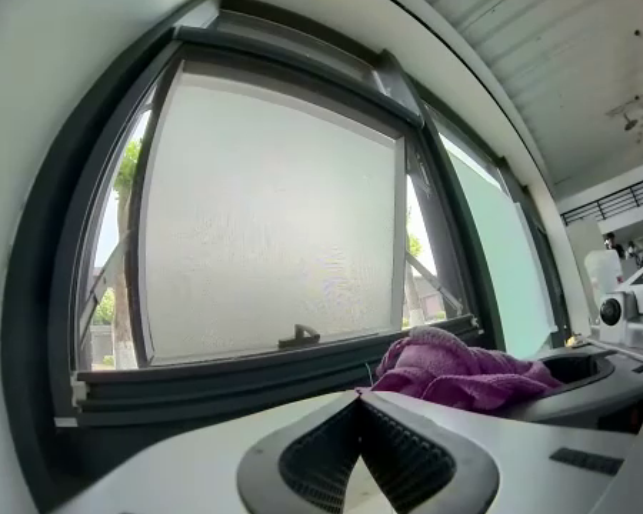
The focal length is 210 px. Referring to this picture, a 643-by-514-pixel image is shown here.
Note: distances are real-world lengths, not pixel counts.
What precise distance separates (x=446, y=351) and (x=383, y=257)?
615 mm

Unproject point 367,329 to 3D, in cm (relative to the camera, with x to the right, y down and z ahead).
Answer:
(13.9, 22.0, 62.4)

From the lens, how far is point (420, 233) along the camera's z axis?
0.695 metres

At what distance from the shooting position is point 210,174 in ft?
1.631

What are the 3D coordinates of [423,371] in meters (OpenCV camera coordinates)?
(0.050, 0.057, 0.089)

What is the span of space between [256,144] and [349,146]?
0.990ft

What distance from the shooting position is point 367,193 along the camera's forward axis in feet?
2.287

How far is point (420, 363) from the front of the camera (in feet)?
0.311

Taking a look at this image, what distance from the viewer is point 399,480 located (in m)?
0.055

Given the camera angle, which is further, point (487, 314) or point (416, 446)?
point (487, 314)

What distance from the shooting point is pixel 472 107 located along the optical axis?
4.137 feet

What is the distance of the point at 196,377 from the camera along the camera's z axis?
0.199 metres

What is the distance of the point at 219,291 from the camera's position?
0.472m

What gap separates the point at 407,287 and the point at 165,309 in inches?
27.15

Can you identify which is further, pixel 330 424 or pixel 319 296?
pixel 319 296

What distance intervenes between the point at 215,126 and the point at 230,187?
180 millimetres

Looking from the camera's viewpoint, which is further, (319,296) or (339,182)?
(339,182)

